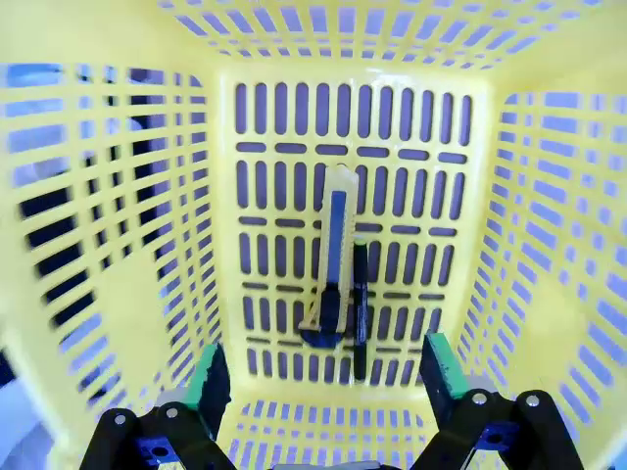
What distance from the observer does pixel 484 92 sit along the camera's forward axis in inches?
8.00

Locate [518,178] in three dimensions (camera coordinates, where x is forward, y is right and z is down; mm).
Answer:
(184, 122, -36)

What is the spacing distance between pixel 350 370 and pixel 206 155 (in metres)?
0.213

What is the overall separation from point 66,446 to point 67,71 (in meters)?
0.160

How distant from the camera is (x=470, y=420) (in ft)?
0.272

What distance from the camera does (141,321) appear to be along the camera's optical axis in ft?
0.563

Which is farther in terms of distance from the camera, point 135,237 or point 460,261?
point 460,261

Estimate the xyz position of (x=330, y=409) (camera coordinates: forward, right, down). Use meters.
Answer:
(0.292, 0.016, 0.153)

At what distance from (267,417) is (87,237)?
0.227 m

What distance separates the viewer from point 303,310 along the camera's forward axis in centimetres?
27.8

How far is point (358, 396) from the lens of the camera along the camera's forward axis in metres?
0.302

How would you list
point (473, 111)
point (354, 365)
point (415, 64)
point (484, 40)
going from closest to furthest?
point (484, 40) → point (415, 64) → point (473, 111) → point (354, 365)

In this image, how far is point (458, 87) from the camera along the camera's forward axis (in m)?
0.206

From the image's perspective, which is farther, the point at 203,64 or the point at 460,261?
the point at 460,261

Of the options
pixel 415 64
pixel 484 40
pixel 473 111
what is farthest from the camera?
pixel 473 111

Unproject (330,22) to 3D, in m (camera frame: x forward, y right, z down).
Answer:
(0.137, 0.008, -0.096)

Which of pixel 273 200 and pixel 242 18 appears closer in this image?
pixel 242 18

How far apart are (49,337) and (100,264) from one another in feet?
0.136

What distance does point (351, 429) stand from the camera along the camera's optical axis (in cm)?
27.3

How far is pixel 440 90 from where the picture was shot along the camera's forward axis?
0.685 ft

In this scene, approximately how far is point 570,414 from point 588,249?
0.079m

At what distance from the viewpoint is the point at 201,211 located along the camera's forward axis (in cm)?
22.7

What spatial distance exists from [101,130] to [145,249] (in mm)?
68
